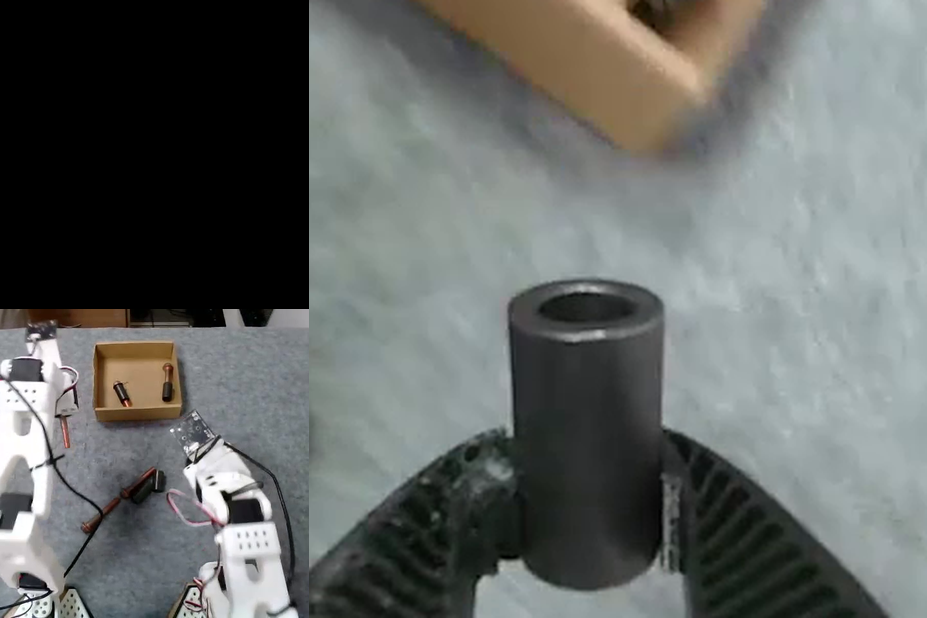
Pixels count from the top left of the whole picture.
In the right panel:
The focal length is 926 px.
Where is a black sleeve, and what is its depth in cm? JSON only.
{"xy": [586, 396], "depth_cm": 10.9}
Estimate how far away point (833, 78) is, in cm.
30.1
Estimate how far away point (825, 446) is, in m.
0.26
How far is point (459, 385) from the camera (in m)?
0.23
